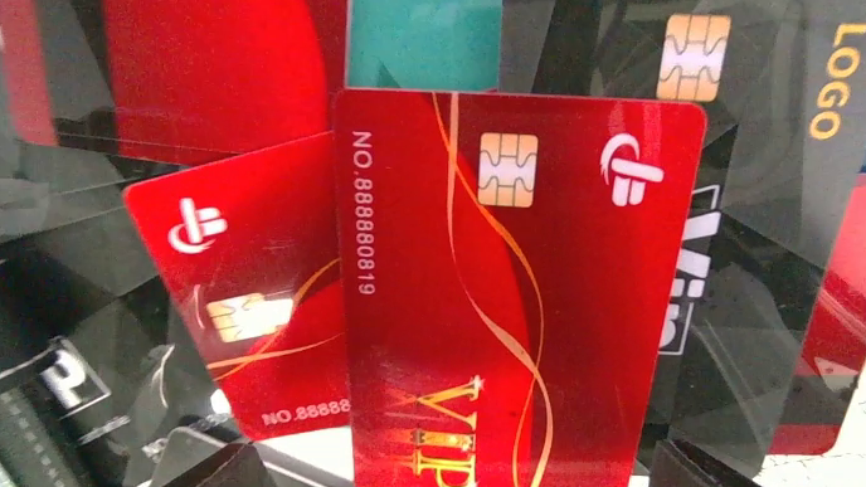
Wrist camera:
If the red VIP card at column 515, row 195 were nudged slightly rightward in the image, would it get farther sideways from the black VIP card at column 770, row 49? no
Counting items across the picture from one side, which side, left or right, should you count from for the red VIP card at column 515, row 195 to be counted after the black VIP card at column 770, row 49? right
